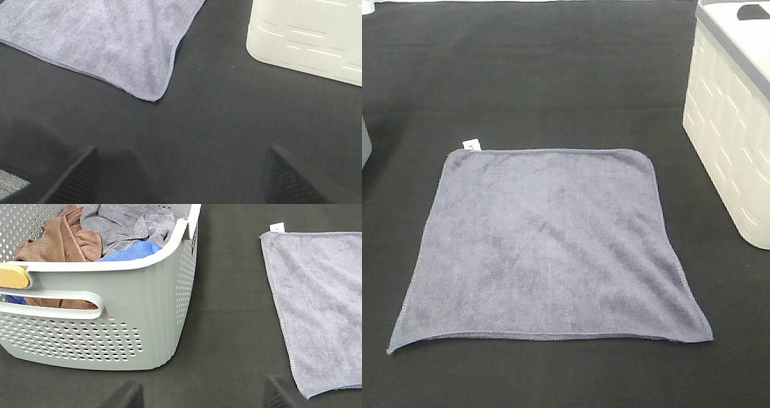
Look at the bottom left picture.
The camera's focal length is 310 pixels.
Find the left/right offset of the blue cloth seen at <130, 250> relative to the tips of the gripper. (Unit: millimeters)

98 millimeters to the left, roughly.

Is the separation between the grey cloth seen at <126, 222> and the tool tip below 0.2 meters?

no

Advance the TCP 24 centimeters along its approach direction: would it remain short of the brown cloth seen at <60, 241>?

yes

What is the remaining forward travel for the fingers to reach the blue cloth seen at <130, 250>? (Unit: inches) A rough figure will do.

Still 14 inches.

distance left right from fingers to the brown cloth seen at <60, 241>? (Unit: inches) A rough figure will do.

Something like 8 inches to the left.

